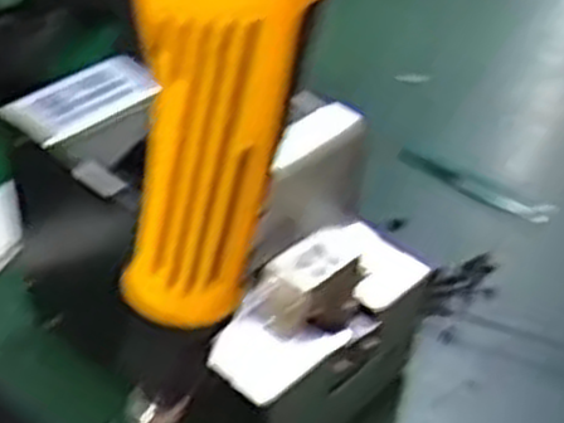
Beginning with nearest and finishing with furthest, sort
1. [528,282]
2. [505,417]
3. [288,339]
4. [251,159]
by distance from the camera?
[251,159] → [288,339] → [505,417] → [528,282]

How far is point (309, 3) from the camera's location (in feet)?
0.777

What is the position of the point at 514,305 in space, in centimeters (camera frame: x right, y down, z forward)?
(14.1, 5.7, 59.5)

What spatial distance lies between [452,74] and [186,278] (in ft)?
3.238

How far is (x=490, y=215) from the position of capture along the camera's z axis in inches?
26.38

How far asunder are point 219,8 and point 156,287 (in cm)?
8.8

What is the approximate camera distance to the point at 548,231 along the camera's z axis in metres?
0.649

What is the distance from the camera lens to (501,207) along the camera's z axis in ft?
2.223

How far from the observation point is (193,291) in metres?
0.283

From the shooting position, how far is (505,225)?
0.661 metres

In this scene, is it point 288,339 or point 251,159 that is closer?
point 251,159

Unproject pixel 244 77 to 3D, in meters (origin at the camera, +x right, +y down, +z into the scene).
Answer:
(-0.009, -0.032, 0.244)

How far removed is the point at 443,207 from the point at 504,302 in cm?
9.6

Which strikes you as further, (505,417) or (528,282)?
(528,282)

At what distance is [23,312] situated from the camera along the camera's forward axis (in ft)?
1.842

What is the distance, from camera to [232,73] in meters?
0.243

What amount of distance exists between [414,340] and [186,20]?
1.246 feet

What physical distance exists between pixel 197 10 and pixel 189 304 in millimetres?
89

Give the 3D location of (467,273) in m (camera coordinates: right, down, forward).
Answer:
(0.117, 0.039, 0.621)

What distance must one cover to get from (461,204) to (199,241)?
428 millimetres

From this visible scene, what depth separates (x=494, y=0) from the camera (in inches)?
45.43

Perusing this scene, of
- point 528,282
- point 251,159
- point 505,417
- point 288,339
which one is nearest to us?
point 251,159

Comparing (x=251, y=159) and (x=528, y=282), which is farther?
(x=528, y=282)
